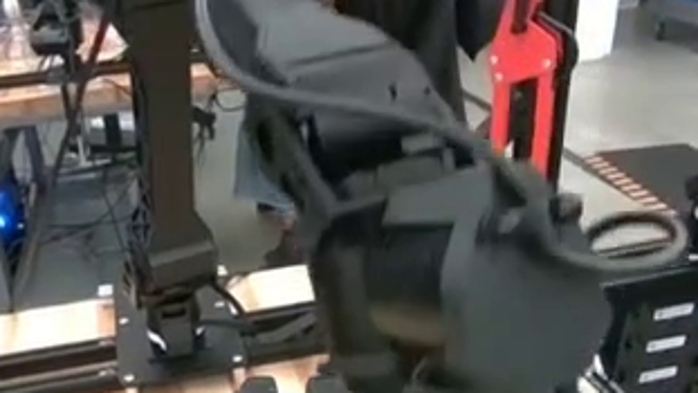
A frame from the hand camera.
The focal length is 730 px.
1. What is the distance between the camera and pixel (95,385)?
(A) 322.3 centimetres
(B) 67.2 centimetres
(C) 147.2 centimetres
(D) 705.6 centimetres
B
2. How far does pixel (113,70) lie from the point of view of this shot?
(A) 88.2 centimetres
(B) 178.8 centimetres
B
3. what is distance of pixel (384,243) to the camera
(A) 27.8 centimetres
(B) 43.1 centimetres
A
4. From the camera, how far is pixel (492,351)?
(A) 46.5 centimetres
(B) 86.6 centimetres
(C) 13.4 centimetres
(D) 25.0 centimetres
D
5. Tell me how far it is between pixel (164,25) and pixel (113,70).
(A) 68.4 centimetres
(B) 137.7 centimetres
B
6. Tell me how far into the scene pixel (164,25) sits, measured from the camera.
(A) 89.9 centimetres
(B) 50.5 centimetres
B
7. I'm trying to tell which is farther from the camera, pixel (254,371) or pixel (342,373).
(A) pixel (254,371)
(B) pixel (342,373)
A
